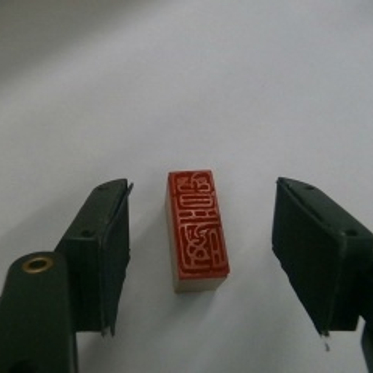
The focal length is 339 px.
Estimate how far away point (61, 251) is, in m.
0.070
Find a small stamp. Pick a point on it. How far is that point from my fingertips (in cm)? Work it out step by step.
Where the fingertips would meet: pixel (195, 208), depth ≈ 11.4 cm
Small stamp: pixel (198, 232), depth ≈ 10.4 cm
Ahead = object depth - fingertip depth = 10.4 - 11.4 = -1.0 cm
Right of the fingertips ≈ 0.0 cm
Down from the fingertips ≈ 0.7 cm
Straight-line distance = √(ahead² + right² + down²) = √((-1.0)² + 0.0² + 0.7²) = 1.2 cm
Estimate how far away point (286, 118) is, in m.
0.158
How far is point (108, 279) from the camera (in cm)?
7.3
